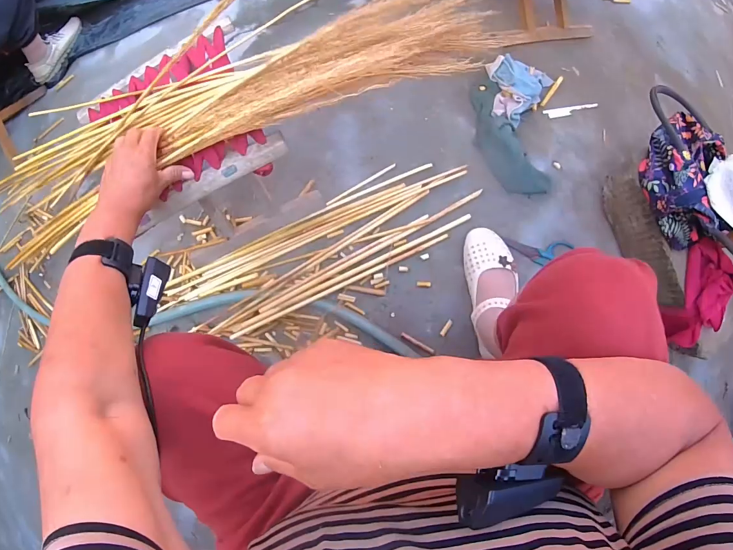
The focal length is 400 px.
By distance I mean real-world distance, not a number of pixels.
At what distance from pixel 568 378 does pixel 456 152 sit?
2.034 feet

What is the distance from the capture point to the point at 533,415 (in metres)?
0.173

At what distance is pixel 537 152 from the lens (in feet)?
2.411

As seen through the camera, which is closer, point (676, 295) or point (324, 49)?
point (324, 49)

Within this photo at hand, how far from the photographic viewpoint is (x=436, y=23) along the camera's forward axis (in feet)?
1.266

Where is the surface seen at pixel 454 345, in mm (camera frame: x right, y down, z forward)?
(167, 128, 721)

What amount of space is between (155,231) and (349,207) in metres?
0.411

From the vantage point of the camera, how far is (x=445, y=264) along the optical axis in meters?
0.720

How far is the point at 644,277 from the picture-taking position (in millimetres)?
264

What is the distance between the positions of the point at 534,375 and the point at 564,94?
791 millimetres

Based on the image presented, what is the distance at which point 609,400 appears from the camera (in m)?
0.183

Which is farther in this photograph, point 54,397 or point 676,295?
point 676,295

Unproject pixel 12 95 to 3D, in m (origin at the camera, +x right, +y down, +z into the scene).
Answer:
(-1.103, -0.616, 0.789)

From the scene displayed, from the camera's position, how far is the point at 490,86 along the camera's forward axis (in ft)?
2.347

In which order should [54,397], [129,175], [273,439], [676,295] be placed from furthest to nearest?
1. [676,295]
2. [129,175]
3. [54,397]
4. [273,439]

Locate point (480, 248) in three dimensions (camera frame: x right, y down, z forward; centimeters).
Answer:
(20.3, -4.7, 68.5)

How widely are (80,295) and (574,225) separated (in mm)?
814

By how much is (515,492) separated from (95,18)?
1439 mm

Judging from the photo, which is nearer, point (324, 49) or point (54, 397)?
point (54, 397)

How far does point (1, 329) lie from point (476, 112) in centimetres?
133.4

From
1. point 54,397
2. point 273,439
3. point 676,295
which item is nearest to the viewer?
point 273,439

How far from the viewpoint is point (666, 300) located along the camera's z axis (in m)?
0.575

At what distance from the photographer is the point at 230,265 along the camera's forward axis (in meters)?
0.723
